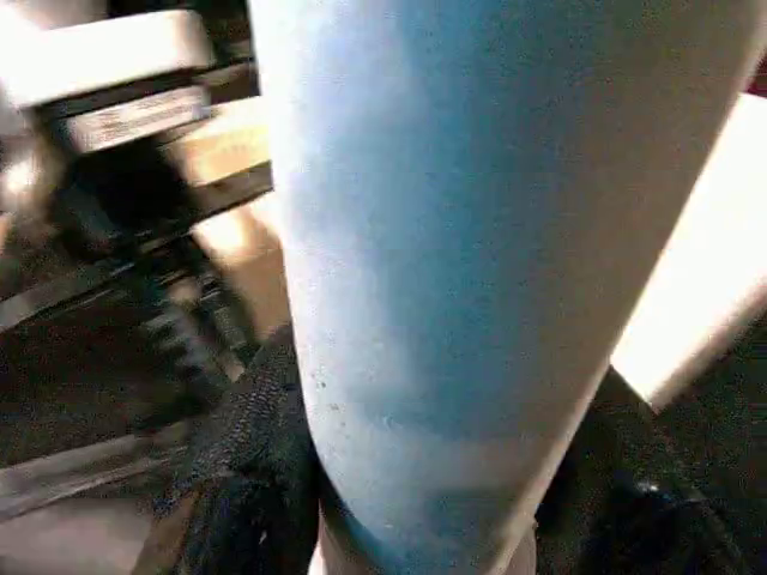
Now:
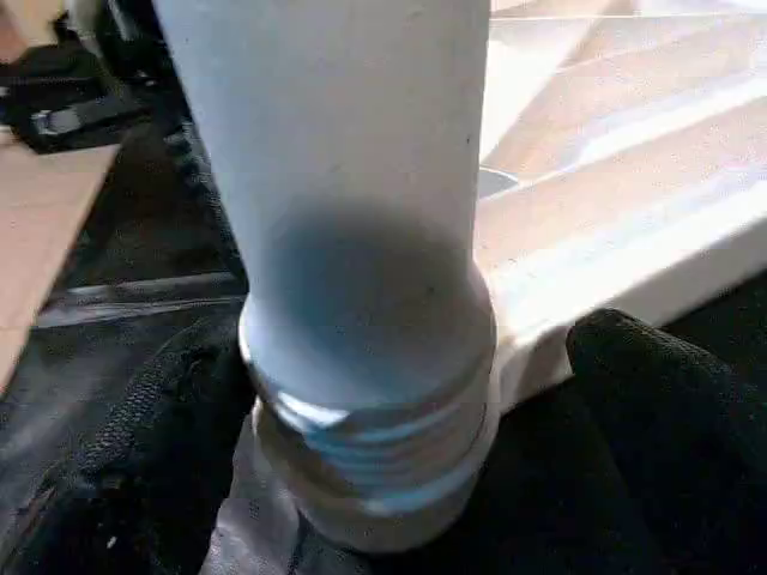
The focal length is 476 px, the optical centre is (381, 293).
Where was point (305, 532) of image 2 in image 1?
out of view
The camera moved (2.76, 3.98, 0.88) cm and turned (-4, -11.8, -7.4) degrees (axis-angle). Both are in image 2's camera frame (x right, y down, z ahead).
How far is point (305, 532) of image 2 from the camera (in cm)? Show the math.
Same point in image 1: out of view, so can't triangulate
Depth by eye ≈ 13.3 cm
